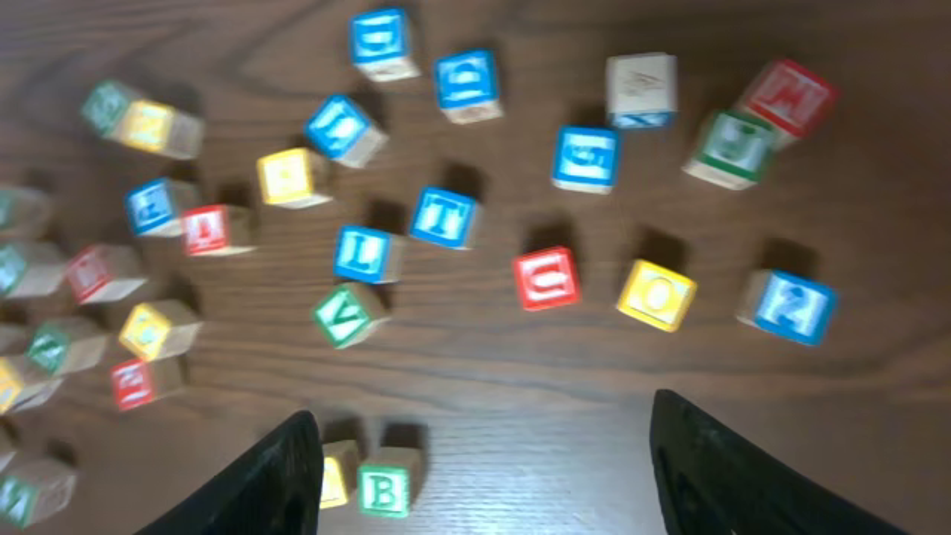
Quick question: the yellow-topped cube located at x=659, y=292 or the green cube located at x=734, y=153, which is closer to the gripper's fingertips? the yellow-topped cube
The yellow block located at x=146, y=327 stays where it is. Does the yellow-topped cube located at x=659, y=292 need to be moved left or right to reach it? left
Up or down in the image: which way must the green cube located at x=734, y=153 move to reach the yellow block located at x=146, y=327? down
